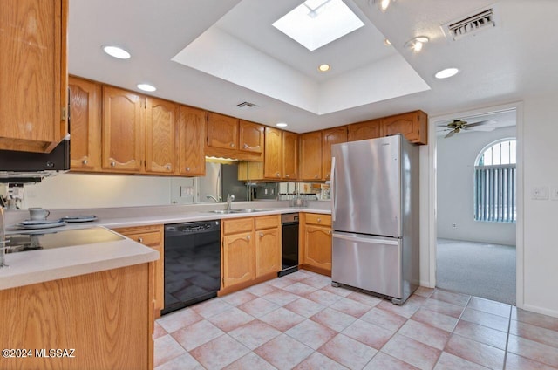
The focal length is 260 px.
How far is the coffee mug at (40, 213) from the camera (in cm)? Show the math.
Endpoints: (29, 213), (49, 213)
Actual size: about 16.5 cm
Apparent size = 49 - 29 = 20 px
Depth = focal length * actual size / apparent size = 260 * 16.5 / 20 = 214.5 cm
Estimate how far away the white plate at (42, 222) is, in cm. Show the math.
Endpoints: (19, 223), (65, 222)
Actual size: about 33.6 cm
Apparent size = sqrt((65 - 19)^2 + (223 - 222)^2) = 46 px
Depth = focal length * actual size / apparent size = 260 * 33.6 / 46 = 189.9 cm
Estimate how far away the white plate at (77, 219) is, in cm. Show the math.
Endpoints: (62, 220), (97, 217)
Actual size: about 29.6 cm
Apparent size = sqrt((97 - 62)^2 + (220 - 217)^2) = 35 px
Depth = focal length * actual size / apparent size = 260 * 29.6 / 35 = 219.9 cm
